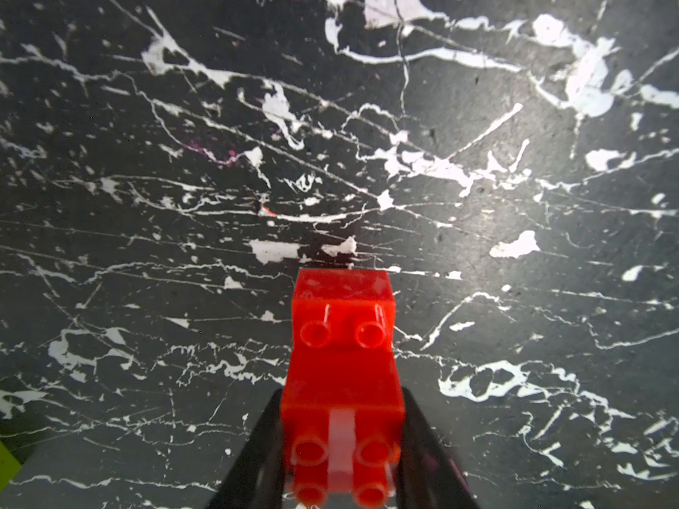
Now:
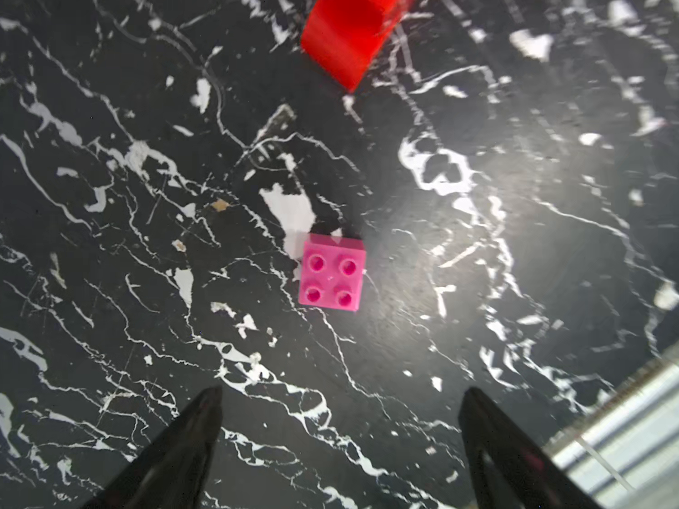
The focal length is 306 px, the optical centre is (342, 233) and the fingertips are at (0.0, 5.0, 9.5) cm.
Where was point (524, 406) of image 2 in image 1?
out of view
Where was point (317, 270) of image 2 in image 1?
out of view
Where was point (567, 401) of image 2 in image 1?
out of view
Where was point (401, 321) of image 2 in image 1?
[521, 485]
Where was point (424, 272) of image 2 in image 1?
[521, 449]
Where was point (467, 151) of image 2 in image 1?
[505, 355]
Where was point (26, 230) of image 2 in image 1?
out of view
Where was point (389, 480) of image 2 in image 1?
out of view
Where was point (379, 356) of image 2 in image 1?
out of view
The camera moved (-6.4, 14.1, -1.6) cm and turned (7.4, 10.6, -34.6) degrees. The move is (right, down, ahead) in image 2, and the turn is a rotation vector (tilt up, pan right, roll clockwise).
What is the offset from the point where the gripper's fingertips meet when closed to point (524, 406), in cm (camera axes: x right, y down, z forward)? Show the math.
Same point in image 1: out of view, so can't triangulate
Depth ≈ 19.7 cm
Right of the camera ≈ 11.8 cm
Down from the camera ≈ 10.4 cm
From the fingertips = (right, down, depth) − fingertips = (11.8, 10.4, 19.7) − (0.0, 5.0, 9.5) = (11.8, 5.4, 10.2) cm
Between the fingers? no
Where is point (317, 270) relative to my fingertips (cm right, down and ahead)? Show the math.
Same point in image 1: out of view, so can't triangulate
Depth ≈ 15.2 cm
Right of the camera = (x − centre x) × depth ÷ focal length = (317 − 342) × 15.2 ÷ 306 = -1.2 cm
Down from the camera = (y − centre y) × depth ÷ focal length = (270 − 233) × 15.2 ÷ 306 = 1.8 cm
From the fingertips = (right, down, depth) − fingertips = (-1.2, 1.8, 15.2) − (0.0, 5.0, 9.5) = (-1.2, -3.2, 5.7) cm
Between the fingers? no
